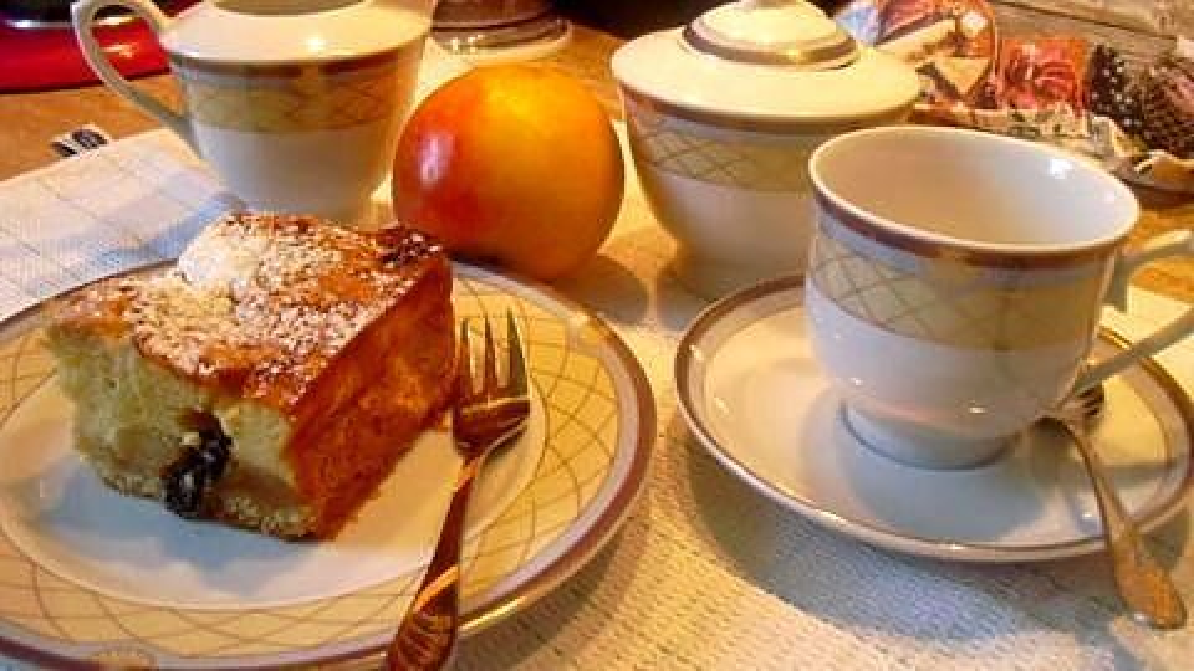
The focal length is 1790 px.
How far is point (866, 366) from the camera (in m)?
0.49
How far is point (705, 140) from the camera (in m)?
0.57
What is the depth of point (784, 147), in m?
0.56
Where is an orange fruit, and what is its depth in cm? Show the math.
Pixel: (511, 170)
Opposite edges: (399, 140), (620, 197)
Size in the image = √((620 − 399)² + (197 − 140)²) = 228 px
Real size ≈ 7.6 cm
Depth = focal length × real size ÷ size in the image = 1790 × 7.6 ÷ 228 = 59.7 cm
